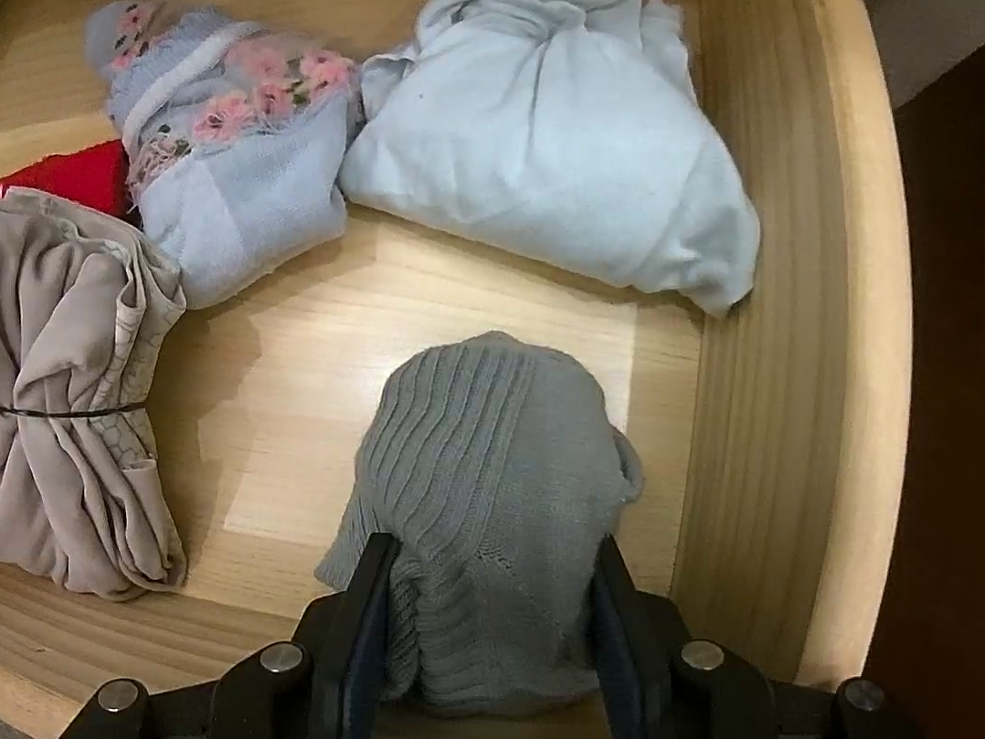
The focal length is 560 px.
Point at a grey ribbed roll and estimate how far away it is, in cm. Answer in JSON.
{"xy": [493, 464], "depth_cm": 11.0}
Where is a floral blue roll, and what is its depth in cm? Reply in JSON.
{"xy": [228, 144], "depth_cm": 15.4}
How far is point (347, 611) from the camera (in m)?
0.09
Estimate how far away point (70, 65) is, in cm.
15.2
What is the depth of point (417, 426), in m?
0.12
